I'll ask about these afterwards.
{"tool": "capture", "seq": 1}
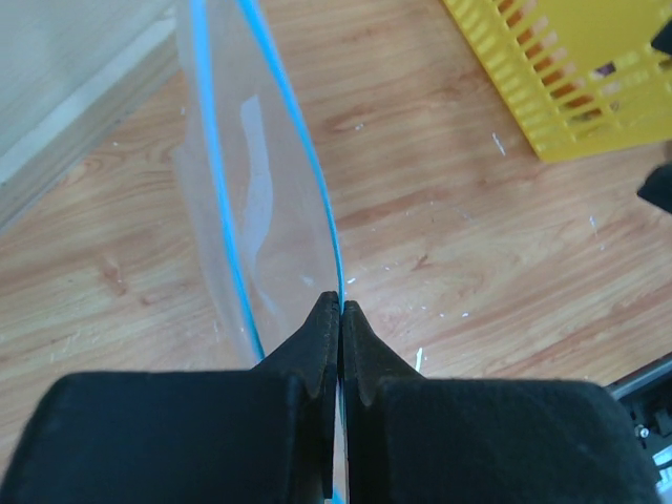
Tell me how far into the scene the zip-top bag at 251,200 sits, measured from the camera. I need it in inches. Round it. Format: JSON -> {"result_in": 15}
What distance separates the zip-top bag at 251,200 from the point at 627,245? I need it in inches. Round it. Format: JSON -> {"result_in": 17}
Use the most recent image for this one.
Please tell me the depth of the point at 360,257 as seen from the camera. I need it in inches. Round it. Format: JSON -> {"result_in": 16}
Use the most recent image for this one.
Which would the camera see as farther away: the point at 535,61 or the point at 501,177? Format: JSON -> {"result": "point at 501,177"}
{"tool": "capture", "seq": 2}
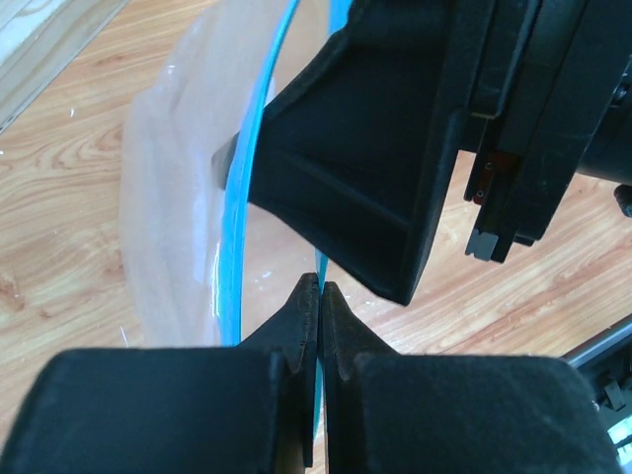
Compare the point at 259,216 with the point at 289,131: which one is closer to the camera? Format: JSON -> {"result": "point at 289,131"}
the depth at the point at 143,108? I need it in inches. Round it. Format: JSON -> {"result_in": 13}
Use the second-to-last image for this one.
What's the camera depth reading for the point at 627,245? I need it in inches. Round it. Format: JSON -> {"result_in": 19}
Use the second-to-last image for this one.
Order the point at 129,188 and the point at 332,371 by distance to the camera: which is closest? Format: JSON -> {"result": "point at 332,371"}
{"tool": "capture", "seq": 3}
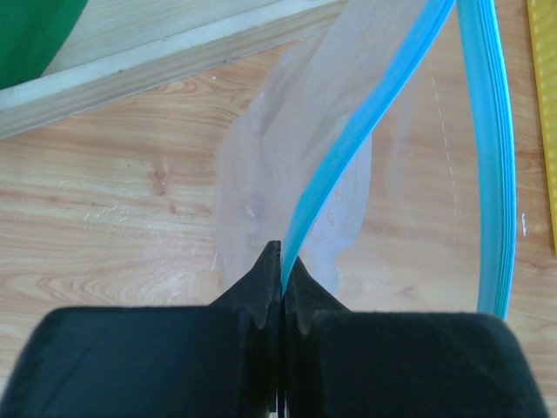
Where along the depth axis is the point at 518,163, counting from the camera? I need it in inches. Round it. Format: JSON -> {"result_in": 15}
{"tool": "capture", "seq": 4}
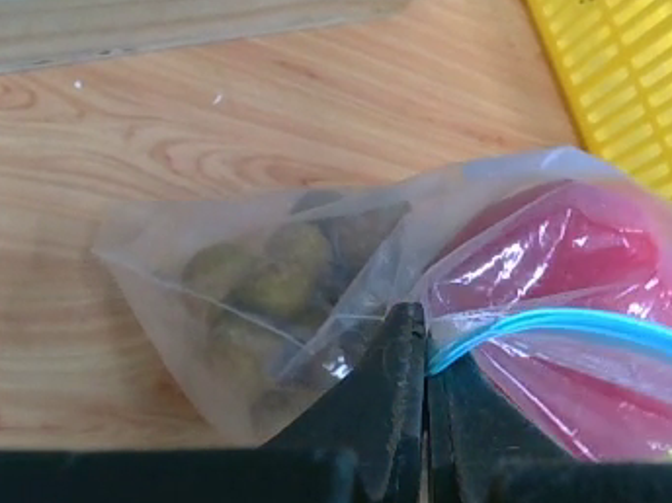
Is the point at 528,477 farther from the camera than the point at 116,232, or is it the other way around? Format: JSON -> {"result": "point at 116,232"}
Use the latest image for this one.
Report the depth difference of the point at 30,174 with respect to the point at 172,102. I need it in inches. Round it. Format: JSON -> {"result_in": -2}
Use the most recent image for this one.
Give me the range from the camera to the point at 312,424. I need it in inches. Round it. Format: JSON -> {"result_in": 4}
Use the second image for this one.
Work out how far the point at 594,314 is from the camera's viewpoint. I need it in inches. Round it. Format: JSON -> {"result_in": 17}
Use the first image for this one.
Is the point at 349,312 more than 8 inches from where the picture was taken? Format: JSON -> {"result": false}
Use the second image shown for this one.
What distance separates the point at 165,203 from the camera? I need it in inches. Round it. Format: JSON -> {"result_in": 13}
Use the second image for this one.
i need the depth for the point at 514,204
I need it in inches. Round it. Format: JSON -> {"result_in": 3}
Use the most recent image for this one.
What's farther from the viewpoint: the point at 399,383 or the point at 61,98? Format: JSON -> {"result": "point at 61,98"}
